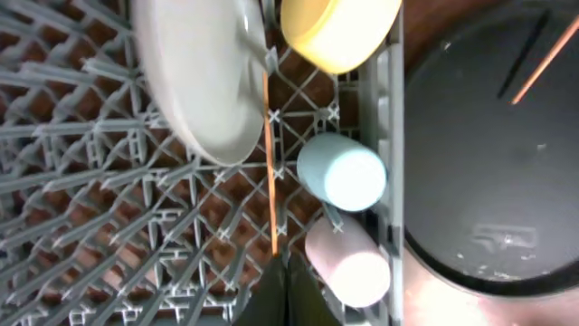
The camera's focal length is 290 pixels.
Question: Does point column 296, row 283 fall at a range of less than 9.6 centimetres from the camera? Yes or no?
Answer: Yes.

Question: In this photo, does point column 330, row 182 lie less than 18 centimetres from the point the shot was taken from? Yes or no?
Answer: No.

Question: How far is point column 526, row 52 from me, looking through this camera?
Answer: About 34.1 centimetres.

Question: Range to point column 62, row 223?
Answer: About 35.1 centimetres.

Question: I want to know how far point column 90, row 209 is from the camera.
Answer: About 35.7 centimetres.

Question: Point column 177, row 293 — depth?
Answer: About 36.1 centimetres.

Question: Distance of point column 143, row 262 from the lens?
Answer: About 35.3 centimetres.

